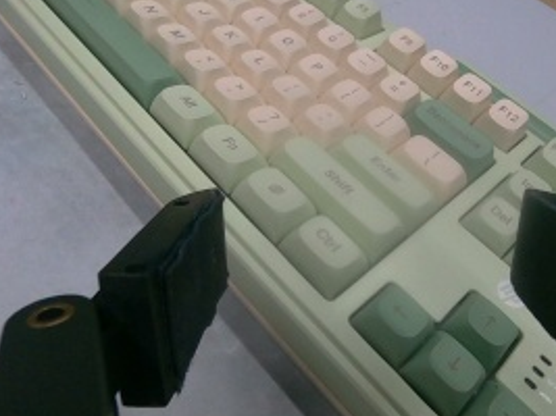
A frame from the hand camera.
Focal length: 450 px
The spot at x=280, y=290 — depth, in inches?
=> about 5.1 in
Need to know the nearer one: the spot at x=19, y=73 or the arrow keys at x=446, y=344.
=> the arrow keys at x=446, y=344
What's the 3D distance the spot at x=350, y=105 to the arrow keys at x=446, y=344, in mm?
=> about 96 mm
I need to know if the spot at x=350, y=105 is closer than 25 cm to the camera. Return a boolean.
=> true
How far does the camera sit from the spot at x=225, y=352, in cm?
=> about 13.8 cm
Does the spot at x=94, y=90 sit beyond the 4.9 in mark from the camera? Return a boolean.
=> true
